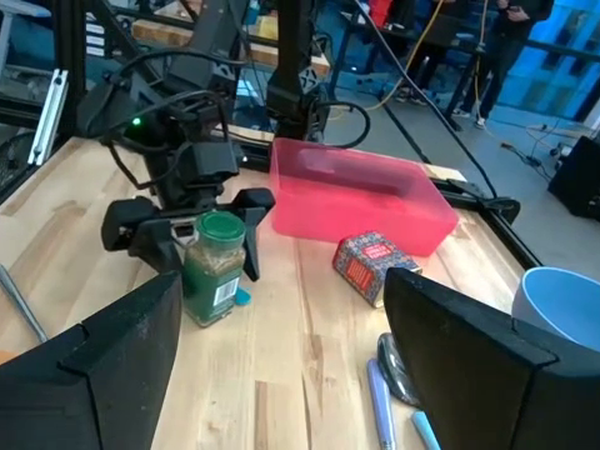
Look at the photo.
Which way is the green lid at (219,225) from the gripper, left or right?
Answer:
Left.
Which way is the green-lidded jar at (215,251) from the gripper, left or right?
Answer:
Left.
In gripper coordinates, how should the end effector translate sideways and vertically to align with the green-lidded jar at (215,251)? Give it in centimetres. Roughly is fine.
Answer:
Left by 4 centimetres, down by 9 centimetres.
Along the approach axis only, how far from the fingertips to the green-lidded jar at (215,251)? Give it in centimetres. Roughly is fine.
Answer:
22 centimetres.
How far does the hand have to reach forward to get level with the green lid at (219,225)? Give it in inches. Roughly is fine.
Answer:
9 inches.
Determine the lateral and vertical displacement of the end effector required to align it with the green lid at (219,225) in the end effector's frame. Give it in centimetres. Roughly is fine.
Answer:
Left by 4 centimetres, down by 7 centimetres.
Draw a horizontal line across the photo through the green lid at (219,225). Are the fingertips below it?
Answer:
Yes.
